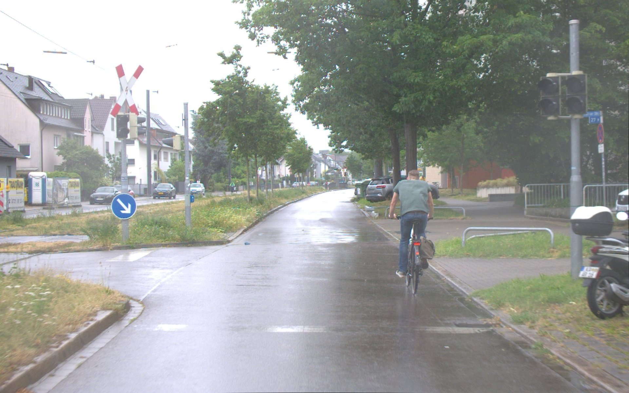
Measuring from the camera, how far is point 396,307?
14.4 meters

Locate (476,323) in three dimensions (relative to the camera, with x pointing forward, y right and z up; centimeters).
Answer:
(1269, 185, -147)

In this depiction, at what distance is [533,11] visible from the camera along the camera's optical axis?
38895 mm

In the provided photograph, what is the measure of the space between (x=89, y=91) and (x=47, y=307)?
1551 centimetres

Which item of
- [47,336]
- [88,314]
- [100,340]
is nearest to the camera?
[47,336]

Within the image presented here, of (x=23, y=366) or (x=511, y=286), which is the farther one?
(x=511, y=286)

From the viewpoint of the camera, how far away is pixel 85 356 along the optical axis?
983 centimetres

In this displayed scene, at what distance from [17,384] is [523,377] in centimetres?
395

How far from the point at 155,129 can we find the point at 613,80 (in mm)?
23899

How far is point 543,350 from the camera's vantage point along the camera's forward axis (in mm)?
10379

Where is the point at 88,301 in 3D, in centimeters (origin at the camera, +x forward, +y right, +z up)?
(1261, -251, -121)

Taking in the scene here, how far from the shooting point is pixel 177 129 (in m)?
26.3

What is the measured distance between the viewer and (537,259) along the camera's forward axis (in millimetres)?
20295

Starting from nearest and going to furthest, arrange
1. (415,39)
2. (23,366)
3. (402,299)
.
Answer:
(23,366) < (402,299) < (415,39)

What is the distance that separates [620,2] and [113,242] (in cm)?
2656

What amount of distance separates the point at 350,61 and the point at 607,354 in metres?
34.2

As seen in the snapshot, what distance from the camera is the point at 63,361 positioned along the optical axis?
9.23 meters

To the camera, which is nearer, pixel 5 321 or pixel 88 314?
pixel 5 321

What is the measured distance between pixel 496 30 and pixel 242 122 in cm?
1440

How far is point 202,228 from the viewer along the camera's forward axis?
27.8 metres

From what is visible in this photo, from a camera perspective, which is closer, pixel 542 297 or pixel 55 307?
pixel 55 307

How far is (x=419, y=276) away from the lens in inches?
595

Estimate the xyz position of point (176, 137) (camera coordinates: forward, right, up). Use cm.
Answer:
(2628, -319, 129)
